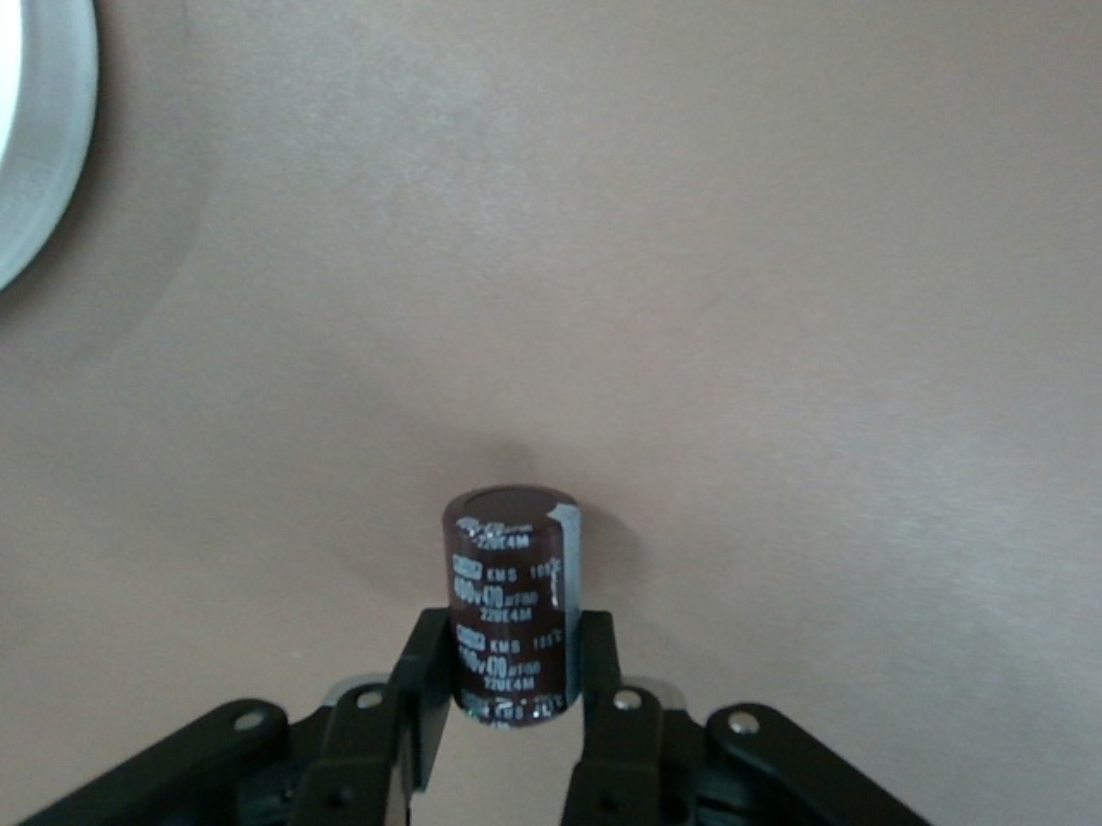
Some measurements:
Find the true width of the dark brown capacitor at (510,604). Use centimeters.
2.8
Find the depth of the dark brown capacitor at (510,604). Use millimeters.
136
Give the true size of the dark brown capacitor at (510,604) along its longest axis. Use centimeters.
5.1
